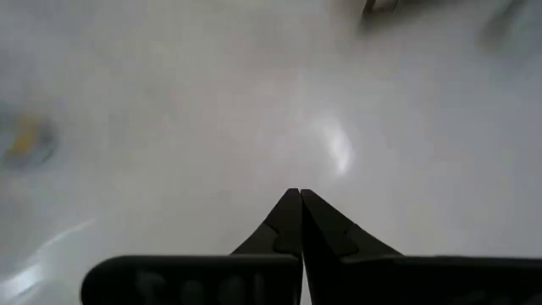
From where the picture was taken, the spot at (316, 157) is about 30 centimeters away.
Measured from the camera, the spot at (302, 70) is 32 centimeters away.
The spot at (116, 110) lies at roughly 33 centimeters from the camera.
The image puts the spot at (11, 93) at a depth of 34 centimeters.
